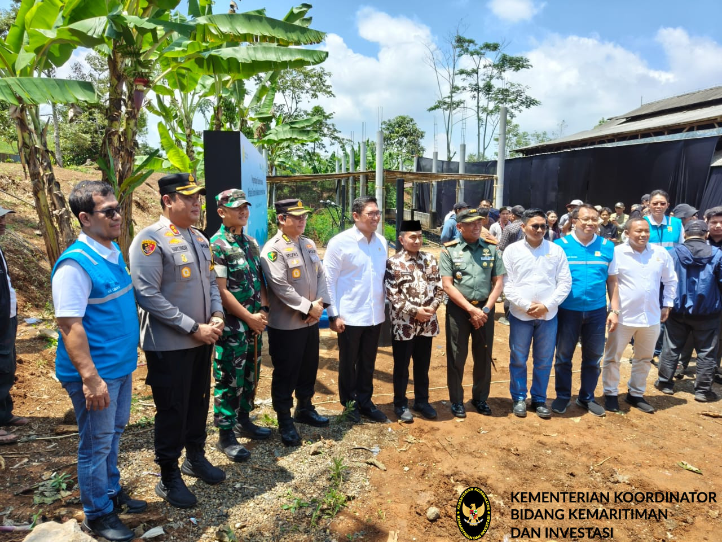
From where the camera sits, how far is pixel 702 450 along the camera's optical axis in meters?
3.63

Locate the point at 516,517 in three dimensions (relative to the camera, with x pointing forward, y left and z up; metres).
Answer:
(2.76, -0.95, -1.51)

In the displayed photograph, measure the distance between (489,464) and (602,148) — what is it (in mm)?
11621

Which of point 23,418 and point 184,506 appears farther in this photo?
point 23,418

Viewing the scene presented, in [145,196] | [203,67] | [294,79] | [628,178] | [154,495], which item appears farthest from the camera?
[294,79]

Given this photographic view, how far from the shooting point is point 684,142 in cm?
1041

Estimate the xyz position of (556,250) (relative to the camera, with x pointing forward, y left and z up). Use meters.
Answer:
(4.02, -1.74, 0.18)

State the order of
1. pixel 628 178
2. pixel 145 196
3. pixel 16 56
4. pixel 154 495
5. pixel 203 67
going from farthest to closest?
pixel 145 196 → pixel 628 178 → pixel 203 67 → pixel 16 56 → pixel 154 495

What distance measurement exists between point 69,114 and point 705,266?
7078mm

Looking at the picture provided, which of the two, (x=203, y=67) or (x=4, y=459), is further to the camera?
(x=203, y=67)

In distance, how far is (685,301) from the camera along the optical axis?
458 cm

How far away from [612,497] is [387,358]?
3109mm

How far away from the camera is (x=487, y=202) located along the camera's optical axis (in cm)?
896

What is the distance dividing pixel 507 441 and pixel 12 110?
5604 millimetres

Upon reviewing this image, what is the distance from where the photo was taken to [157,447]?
8.63 feet

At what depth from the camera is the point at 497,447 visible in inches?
142

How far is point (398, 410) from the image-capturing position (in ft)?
13.3

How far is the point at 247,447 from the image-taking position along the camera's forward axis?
3.42m

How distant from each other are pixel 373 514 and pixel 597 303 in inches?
105

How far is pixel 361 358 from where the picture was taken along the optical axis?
3934 millimetres

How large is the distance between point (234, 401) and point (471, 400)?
91.5 inches

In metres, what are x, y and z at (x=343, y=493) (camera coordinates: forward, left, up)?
(2.93, 0.11, -1.44)
